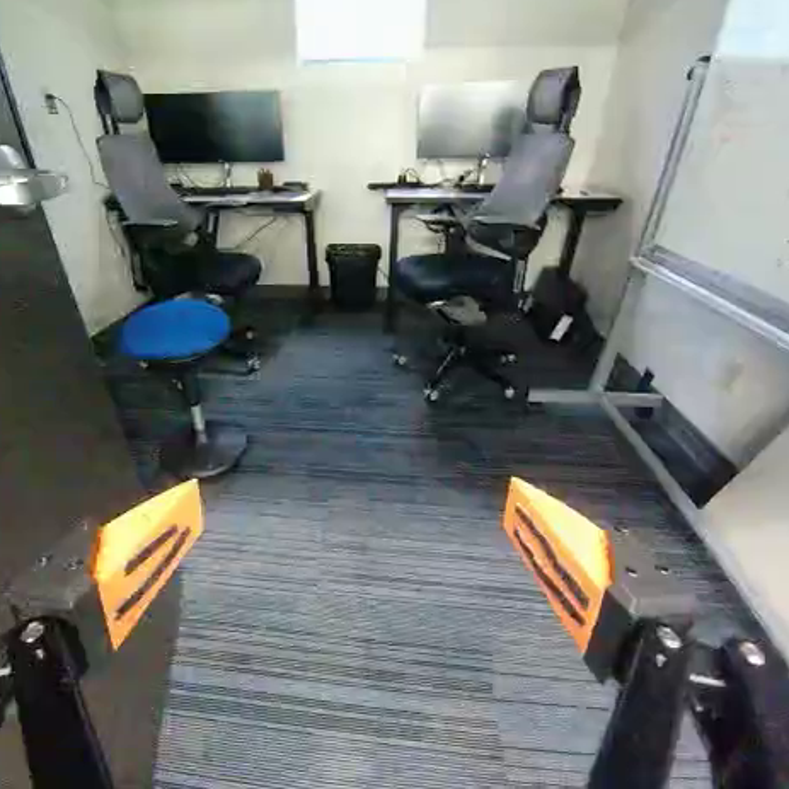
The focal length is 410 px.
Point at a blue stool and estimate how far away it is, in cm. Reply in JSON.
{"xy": [167, 336], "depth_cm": 117.6}
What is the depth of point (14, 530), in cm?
44.7
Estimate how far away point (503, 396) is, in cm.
186.9
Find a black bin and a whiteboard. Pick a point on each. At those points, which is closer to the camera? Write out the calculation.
Black bin: pixel (353, 261), depth ≈ 263.8 cm
Whiteboard: pixel (769, 201), depth ≈ 92.6 cm
Compare the depths: 92.6 < 263.8
Answer: whiteboard
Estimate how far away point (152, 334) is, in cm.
117.8
